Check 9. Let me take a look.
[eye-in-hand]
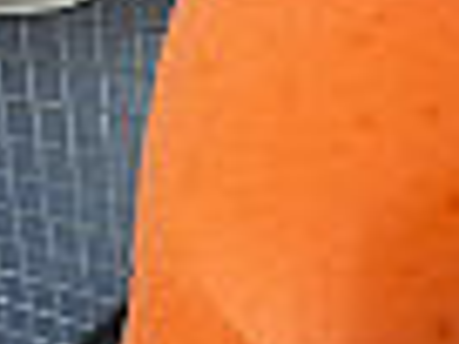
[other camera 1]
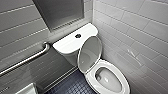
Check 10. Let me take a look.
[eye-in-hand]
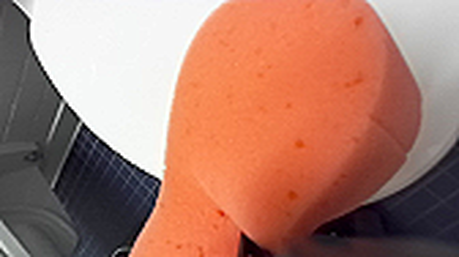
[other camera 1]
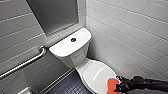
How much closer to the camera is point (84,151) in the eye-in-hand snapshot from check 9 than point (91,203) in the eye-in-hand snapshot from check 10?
34.1 centimetres
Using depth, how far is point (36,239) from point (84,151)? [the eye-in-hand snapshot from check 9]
approx. 16.9 centimetres
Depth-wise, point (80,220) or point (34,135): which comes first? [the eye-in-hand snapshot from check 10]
point (34,135)
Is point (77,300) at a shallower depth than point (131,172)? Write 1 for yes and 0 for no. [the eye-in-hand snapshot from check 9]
0
